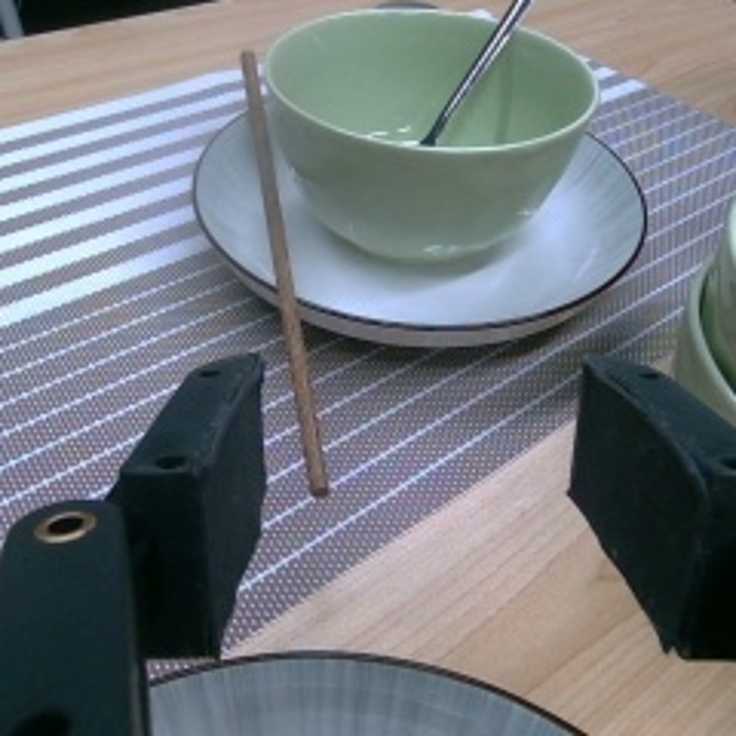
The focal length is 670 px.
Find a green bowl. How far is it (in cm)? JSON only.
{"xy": [421, 203], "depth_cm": 21.9}
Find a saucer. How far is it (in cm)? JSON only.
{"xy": [483, 299], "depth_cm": 25.8}
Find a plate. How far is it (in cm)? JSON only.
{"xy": [299, 691], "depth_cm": 13.3}
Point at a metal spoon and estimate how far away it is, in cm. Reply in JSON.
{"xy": [501, 38], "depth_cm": 27.3}
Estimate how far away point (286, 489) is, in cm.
20.3
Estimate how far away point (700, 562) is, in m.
0.07
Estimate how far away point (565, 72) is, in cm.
25.7
